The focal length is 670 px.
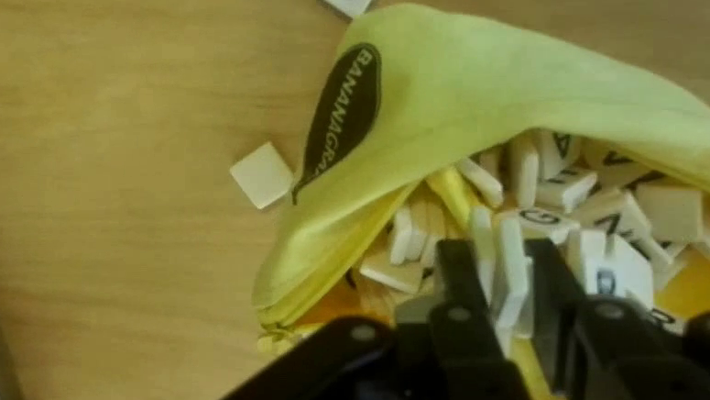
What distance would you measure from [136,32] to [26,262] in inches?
3.98

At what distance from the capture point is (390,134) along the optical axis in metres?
0.153

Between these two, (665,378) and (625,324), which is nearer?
(665,378)

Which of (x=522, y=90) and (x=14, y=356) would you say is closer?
(x=522, y=90)

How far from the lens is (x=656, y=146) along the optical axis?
148 mm

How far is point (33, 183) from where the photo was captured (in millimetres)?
253

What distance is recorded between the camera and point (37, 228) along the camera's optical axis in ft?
0.849

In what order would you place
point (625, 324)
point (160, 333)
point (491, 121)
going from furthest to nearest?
1. point (160, 333)
2. point (491, 121)
3. point (625, 324)

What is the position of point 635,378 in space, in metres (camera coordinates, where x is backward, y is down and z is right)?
(-0.098, 0.026, 0.042)

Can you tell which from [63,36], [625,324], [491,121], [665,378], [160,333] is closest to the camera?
[665,378]

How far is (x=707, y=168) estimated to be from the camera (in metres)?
0.148

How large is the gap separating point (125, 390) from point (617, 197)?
0.692 ft

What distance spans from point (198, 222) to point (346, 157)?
11.0 centimetres

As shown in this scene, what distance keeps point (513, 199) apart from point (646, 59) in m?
0.095

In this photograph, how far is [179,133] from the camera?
0.243 metres

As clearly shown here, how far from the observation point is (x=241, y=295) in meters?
0.260

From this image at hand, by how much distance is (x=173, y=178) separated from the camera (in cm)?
24.8

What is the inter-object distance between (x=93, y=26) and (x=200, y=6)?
3.8cm

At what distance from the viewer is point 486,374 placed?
0.100 meters

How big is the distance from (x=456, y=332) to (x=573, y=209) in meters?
0.059

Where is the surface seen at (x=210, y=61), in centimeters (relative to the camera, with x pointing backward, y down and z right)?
(-23.4, -4.8, -5.0)

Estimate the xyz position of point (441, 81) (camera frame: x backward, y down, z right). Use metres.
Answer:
(-0.153, -0.027, 0.020)
